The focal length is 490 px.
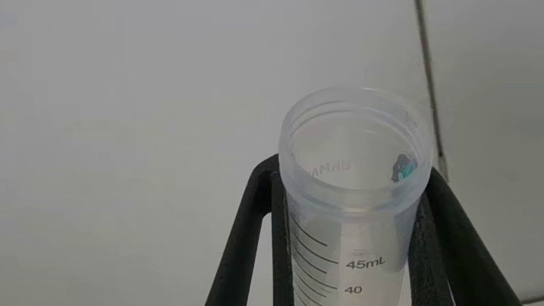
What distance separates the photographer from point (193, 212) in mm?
346

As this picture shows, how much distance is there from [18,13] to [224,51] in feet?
0.333

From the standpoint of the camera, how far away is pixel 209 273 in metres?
0.391

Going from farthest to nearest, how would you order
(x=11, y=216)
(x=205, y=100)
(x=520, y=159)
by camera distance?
(x=11, y=216) → (x=520, y=159) → (x=205, y=100)

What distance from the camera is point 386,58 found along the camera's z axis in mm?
269

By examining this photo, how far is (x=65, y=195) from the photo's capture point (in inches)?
13.21

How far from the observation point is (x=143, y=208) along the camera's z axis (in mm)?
344

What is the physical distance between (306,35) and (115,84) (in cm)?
10.9

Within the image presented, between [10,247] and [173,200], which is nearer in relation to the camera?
[173,200]

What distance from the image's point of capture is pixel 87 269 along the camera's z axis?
38.8cm

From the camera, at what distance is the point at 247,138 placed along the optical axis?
30.4 cm

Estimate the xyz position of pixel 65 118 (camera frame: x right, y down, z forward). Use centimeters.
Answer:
(-12.0, -1.9, 29.6)

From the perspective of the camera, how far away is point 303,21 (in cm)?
25.6

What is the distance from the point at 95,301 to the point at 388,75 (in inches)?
12.04

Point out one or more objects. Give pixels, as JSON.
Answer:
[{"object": "clear graduated test tube", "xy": [347, 273]}]

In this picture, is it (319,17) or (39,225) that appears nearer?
(319,17)

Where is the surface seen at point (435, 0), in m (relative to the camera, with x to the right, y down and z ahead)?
(0.084, -0.077, 0.249)

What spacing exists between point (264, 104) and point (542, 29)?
0.518 feet
